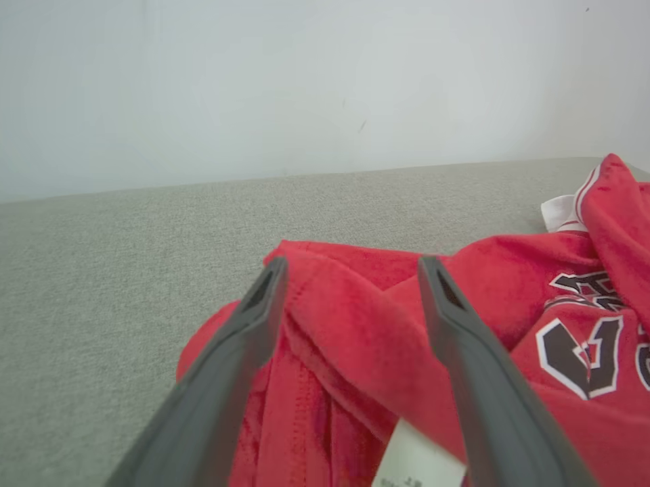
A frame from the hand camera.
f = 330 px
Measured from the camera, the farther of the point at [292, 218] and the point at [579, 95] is the point at [579, 95].
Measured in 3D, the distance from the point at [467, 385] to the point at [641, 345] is 16 cm.
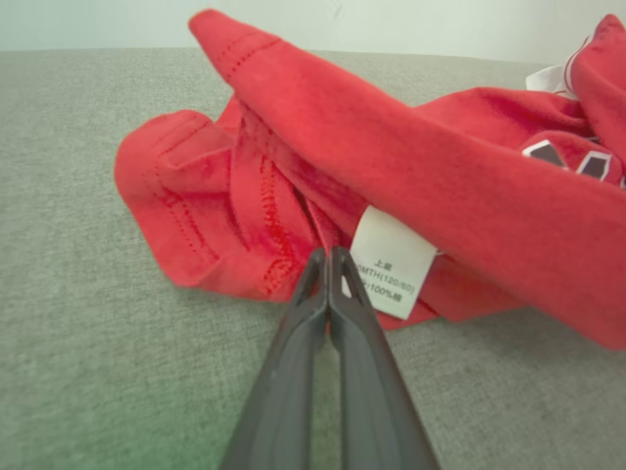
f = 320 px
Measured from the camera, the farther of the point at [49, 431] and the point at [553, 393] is the point at [553, 393].
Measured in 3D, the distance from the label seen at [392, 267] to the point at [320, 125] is 5 cm.
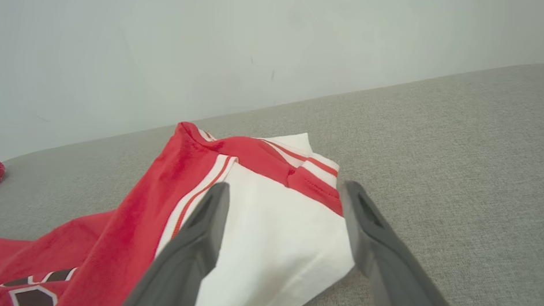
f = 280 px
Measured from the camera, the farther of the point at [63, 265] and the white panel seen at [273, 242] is the point at [63, 265].
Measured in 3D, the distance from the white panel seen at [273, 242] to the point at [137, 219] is 9 cm.
